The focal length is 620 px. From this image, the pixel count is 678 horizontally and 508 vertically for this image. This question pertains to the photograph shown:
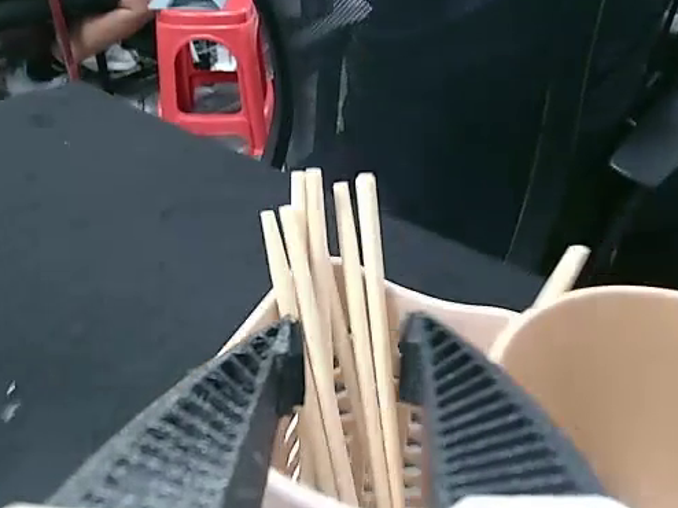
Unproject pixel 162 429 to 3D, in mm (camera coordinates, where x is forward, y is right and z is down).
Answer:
(96, -26, 26)

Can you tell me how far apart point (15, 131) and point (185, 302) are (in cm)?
24.1

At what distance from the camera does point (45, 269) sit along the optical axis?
383 mm

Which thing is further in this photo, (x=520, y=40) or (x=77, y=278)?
(x=520, y=40)

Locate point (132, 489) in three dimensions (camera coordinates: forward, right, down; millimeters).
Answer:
(84, -27, 31)

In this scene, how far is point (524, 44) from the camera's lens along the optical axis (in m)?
0.52

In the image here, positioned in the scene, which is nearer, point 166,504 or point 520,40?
point 166,504

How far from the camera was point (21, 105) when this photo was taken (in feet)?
1.70

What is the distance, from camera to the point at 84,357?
33.9cm

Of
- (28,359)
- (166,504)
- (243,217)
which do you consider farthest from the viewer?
(243,217)

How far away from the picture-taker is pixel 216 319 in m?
0.36

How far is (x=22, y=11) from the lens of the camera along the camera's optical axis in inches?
58.56

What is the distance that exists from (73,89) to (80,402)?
321 millimetres

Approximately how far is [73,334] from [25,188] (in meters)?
0.15

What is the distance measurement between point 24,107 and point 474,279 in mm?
393

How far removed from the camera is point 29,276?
0.38m

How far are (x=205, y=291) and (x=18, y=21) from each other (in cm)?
144.5

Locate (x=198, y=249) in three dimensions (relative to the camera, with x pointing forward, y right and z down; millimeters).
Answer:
(398, -90, -3)

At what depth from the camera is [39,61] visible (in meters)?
1.69

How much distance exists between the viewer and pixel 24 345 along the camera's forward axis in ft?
1.13

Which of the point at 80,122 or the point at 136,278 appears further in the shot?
the point at 80,122

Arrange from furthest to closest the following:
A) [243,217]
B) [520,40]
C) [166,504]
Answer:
1. [520,40]
2. [243,217]
3. [166,504]

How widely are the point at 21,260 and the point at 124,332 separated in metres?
0.09
